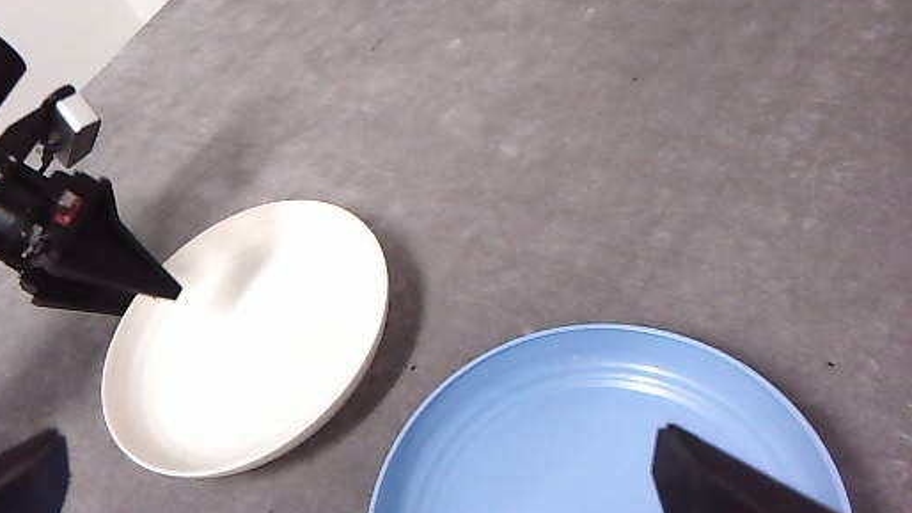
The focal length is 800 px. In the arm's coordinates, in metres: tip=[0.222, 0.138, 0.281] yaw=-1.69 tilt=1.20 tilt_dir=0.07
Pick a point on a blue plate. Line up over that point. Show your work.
Blue plate: at (614, 512)
Where the gripper would land: below the picture
Gap right in the picture ≈ 0.006 m
Gap up in the picture ≈ 0.106 m
Picture right, in the arm's axes = (cos(yaw), sin(yaw)) = (cos(-1.69), sin(-1.69)) = (-0.119, -0.993)
Picture up, in the arm's axes = (-sin(yaw), cos(yaw)) = (0.993, -0.119)
Move = gap right · picture right + gap up · picture up = 0.006 · (-0.119, -0.993) + 0.106 · (0.993, -0.119) = (0.105, -0.019) m
New position = tip + move = (0.222, 0.138) + (0.105, -0.019) = (0.327, 0.119) m
Length of the move = √(0.105² + (-0.019)²) = 0.107 m
Lined up to begin with (within 0.02 m)? 0.107 ≥ 0.02, so no
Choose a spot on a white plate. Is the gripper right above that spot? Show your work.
White plate: at (256, 345)
Where the gripper would land: below the picture
Gap right in the picture ≈ -0.181 m
Gap up in the picture ≈ 0.252 m
Picture right, in the arm's axes = (cos(yaw), sin(yaw)) = (cos(-1.69), sin(-1.69)) = (-0.119, -0.993)
Picture up, in the arm's axes = (-sin(yaw), cos(yaw)) = (0.993, -0.119)
Move = gap right · picture right + gap up · picture up = -0.181 · (-0.119, -0.993) + 0.252 · (0.993, -0.119) = (0.272, 0.150) m
New position = tip + move = (0.222, 0.138) + (0.272, 0.150) = (0.494, 0.288) m
Length of the move = √(0.272² + 0.150²) = 0.311 m
Lined up (within 0.02 m)? 0.311 ≥ 0.02, so no
